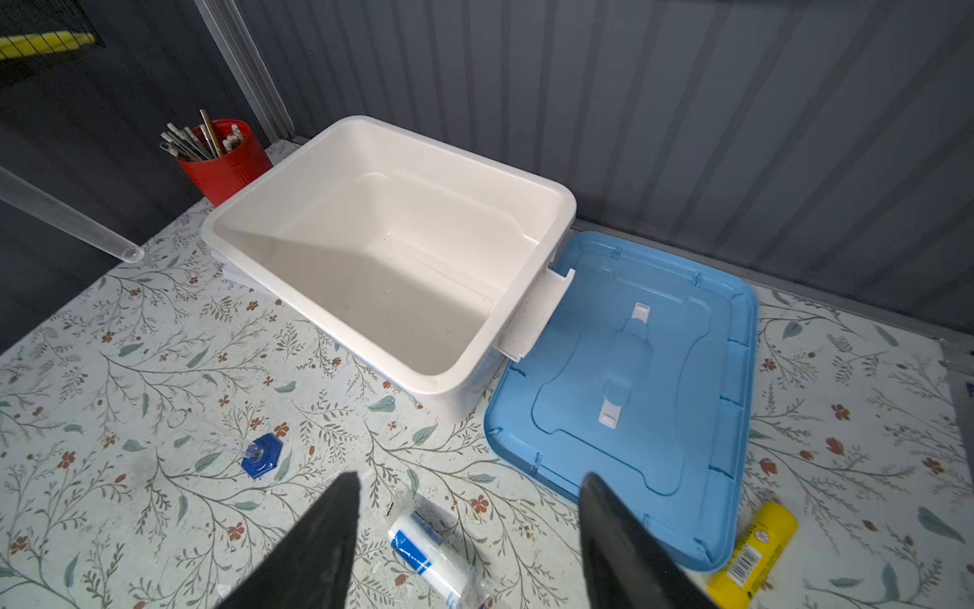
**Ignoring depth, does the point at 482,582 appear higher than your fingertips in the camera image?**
no

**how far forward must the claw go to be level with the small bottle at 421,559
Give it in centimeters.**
10.9

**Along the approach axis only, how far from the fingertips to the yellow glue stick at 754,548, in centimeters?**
10.4

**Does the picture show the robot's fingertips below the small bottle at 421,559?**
no

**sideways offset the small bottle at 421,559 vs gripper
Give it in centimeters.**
left by 3.9

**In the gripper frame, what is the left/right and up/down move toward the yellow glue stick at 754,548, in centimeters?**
right by 24.4; down by 22.1

